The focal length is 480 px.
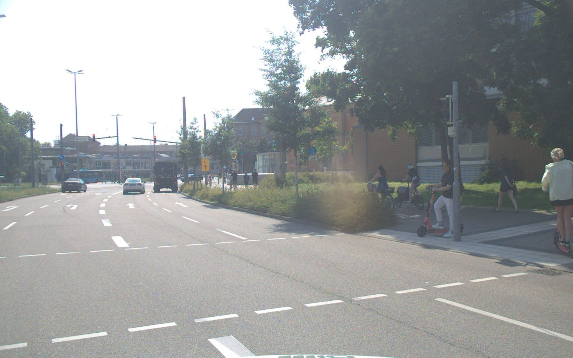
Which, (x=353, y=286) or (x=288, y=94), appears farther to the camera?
(x=288, y=94)

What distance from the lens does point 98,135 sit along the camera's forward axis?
56.1 m

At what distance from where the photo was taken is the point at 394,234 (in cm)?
1258

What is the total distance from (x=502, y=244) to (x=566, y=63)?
7621 millimetres

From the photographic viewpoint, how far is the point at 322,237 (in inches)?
502

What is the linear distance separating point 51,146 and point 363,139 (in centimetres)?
3562

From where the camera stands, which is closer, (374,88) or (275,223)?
(275,223)

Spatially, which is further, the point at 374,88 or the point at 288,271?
the point at 374,88

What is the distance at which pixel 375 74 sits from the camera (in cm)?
1745

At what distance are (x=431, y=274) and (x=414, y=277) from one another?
0.47 m

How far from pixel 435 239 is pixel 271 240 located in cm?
400

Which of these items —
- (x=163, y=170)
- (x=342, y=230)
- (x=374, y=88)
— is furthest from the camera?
(x=163, y=170)

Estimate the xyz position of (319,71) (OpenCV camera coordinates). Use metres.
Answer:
(1.49, -5.36, 25.77)

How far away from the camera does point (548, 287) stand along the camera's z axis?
22.2ft

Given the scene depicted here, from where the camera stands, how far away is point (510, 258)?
8966 millimetres

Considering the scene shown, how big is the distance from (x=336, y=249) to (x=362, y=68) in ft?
30.3

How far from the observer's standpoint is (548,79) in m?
15.7

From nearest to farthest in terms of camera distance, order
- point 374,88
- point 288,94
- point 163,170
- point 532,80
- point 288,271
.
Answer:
point 288,271 < point 532,80 < point 288,94 < point 374,88 < point 163,170

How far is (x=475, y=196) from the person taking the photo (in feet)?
66.0

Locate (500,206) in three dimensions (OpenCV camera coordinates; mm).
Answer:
(6882, 950, 15889)

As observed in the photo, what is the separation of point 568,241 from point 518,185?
7.08 meters

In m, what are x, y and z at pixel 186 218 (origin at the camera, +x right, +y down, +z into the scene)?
(-4.12, 1.59, 18.90)

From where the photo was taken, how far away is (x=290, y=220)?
56.8ft
